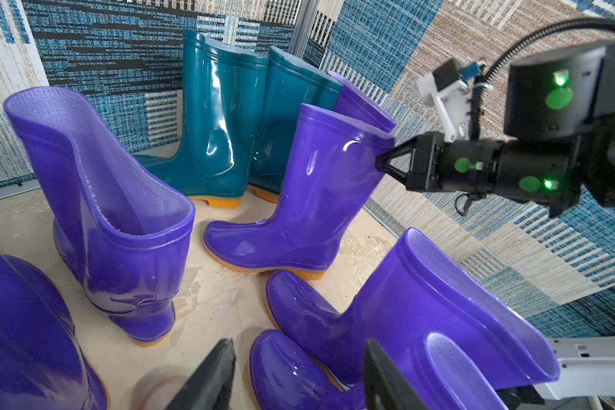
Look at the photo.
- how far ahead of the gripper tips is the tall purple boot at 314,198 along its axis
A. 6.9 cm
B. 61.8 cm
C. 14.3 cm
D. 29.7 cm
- D.
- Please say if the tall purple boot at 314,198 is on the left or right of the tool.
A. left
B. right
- B.
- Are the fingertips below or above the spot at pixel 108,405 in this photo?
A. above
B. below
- A.
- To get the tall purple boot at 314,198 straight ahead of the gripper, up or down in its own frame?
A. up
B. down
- B.
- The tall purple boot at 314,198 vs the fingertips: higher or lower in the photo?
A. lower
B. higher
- B.
